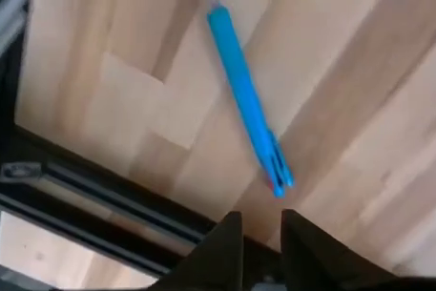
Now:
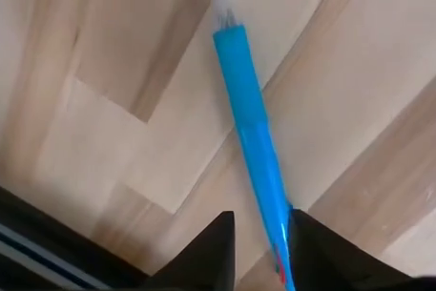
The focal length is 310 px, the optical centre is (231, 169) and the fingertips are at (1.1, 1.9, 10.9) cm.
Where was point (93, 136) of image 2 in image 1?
[125, 97]
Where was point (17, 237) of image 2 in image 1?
[78, 177]
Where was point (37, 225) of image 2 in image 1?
[88, 169]
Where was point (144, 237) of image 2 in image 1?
[166, 171]
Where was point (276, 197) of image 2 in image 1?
[261, 129]
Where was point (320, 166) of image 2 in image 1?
[288, 101]
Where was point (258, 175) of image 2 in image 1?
[246, 111]
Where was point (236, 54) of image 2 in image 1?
[223, 27]
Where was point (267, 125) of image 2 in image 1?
[250, 77]
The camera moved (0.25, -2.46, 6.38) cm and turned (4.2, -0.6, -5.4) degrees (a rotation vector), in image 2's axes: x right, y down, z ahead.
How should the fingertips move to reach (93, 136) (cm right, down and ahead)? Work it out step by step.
Match in image 1: (125, 97)
Lens distortion: small
Without the rotation = (125, 97) rotated by (-4.2, 0.6, 5.4) degrees = (136, 111)
Parallax in x = 136 - 93 = 43 px
Pixels from centre = 136 - 231 = -95 px
Depth = (focal length · move right - pixels from centre · move ahead) / parallax = (310 · 0.25 - (-95) · 6.38) / 43 = (77.5 - (-606.1)) / 43 = 683.6 / 43 = 15.9 cm
Right of the camera = (x - centre x) · depth / focal length = (93 - 231) · 15.9 / 310 = -7.1 cm
Down from the camera = (y - centre y) · depth / focal length = (136 - 169) · 15.9 / 310 = -1.7 cm
From the fingertips = (right, down, depth) - fingertips = (-7.1, -1.7, 15.9) - (1.1, 1.9, 10.9) = (-8.2, -3.6, 5.0) cm
Between the fingers? no
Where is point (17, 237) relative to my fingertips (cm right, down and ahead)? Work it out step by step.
Match in image 1: (78, 177)
Lens distortion: small
Without the rotation = (78, 177) rotated by (-4.2, 0.6, 5.4) degrees = (80, 185)
Parallax in x = 80 - 17 = 63 px
Pixels from centre = 80 - 231 = -151 px
Depth = (focal length · move right - pixels from centre · move ahead) / parallax = (310 · 0.25 - (-151) · 6.38) / 63 = (77.5 - (-963.38)) / 63 = 1040.88 / 63 = 16.5 cm
Right of the camera = (x - centre x) · depth / focal length = (17 - 231) · 16.5 / 310 = -11.4 cm
Down from the camera = (y - centre y) · depth / focal length = (237 - 169) · 16.5 / 310 = 3.6 cm
From the fingertips = (right, down, depth) - fingertips = (-11.4, 3.6, 16.5) - (1.1, 1.9, 10.9) = (-12.5, 1.7, 5.6) cm
Between the fingers? no
